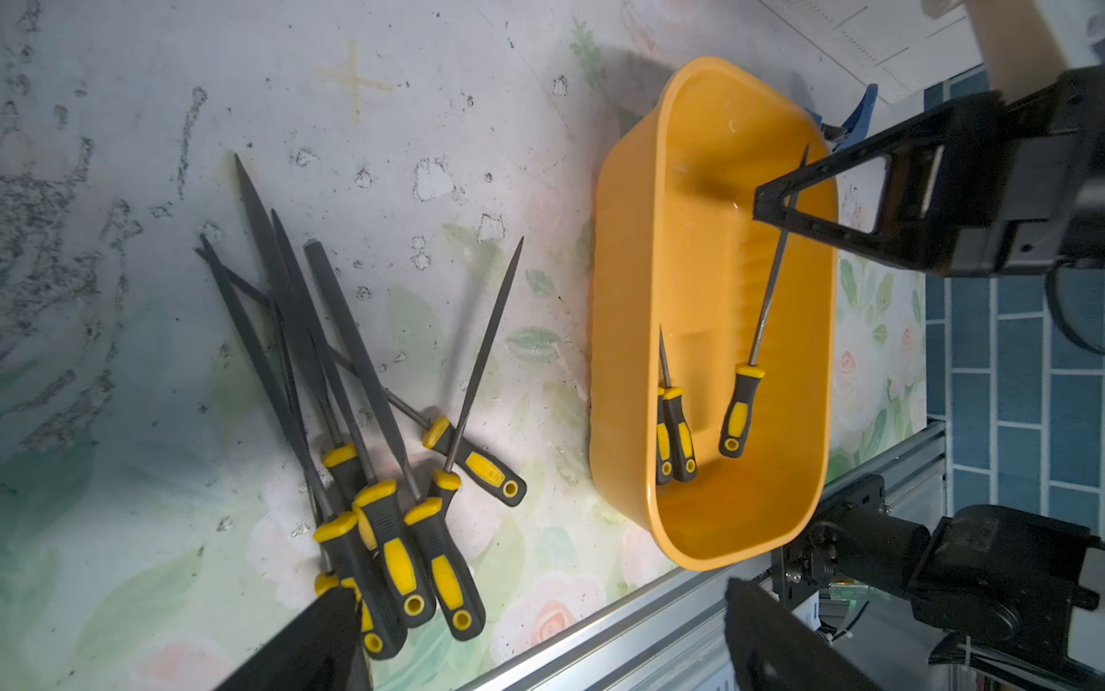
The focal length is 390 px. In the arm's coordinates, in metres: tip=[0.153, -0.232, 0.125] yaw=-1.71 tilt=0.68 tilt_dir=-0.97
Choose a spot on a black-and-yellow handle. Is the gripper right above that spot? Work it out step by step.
Black-and-yellow handle: pixel (738, 413)
Going straight down, the gripper lands at: (426, 463)
Error right in the picture ≈ 0.193 m
Error up in the picture ≈ 0.012 m
Picture right, in the arm's axes = (cos(yaw), sin(yaw)) = (cos(-1.71), sin(-1.71)) = (-0.139, -0.990)
Picture up, in the arm's axes = (-sin(yaw), cos(yaw)) = (0.990, -0.139)
Move = error right × picture right + error up × picture up = 0.193 × (-0.139, -0.990) + 0.012 × (0.990, -0.139) = (-0.015, -0.193) m
New position = tip + move = (0.153, -0.232) + (-0.015, -0.193) = (0.138, -0.425) m
Distance to move = √((-0.015)² + (-0.193)²) = 0.194 m
Lined up (within 0.02 m)? 0.194 ≥ 0.02, so no
